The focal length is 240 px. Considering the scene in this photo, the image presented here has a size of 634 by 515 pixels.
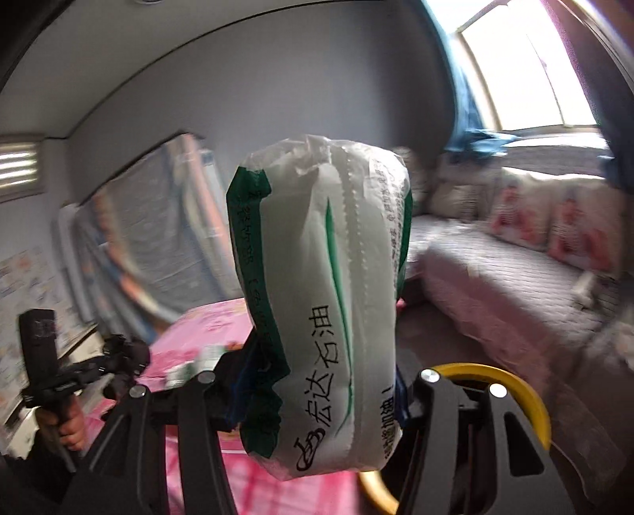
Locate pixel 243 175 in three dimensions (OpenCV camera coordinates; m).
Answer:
(-0.029, -0.037, 0.088)

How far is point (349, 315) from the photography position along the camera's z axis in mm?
80

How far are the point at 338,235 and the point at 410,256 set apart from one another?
1267 millimetres

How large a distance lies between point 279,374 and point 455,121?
6.496ft

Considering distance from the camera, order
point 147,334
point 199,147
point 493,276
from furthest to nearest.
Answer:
1. point 147,334
2. point 199,147
3. point 493,276

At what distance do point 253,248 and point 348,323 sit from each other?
0.042 metres

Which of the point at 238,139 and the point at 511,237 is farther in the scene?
the point at 238,139

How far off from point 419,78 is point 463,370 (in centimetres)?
261.2

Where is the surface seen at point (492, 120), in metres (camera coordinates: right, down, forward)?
(1.450, -1.236, 1.345)

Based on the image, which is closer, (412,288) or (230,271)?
(412,288)

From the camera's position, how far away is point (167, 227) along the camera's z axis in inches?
62.34

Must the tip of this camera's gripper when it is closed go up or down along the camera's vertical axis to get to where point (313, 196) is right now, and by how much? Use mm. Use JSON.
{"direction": "up", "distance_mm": 61}

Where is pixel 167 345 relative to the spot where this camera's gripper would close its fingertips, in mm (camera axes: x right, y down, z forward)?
(-493, 213, 531)

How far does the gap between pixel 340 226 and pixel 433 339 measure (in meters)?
1.231

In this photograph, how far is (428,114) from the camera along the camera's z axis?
184.0cm

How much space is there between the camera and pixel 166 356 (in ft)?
1.944

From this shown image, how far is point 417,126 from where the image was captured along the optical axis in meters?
1.887

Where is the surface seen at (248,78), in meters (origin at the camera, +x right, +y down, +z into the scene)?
(-0.645, -1.769, 1.680)

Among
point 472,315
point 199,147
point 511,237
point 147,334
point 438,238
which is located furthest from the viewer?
point 147,334

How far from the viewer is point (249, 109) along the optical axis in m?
1.790

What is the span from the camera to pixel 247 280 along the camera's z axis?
0.087 metres

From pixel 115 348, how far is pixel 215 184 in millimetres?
1911

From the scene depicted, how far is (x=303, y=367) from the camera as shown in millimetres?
83

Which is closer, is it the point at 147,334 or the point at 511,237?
the point at 511,237

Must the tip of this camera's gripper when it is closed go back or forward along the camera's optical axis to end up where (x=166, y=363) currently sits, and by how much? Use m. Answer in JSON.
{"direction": "forward", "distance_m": 0.424}

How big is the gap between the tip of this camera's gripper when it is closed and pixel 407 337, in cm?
120.6

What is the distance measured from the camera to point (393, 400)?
0.263 feet
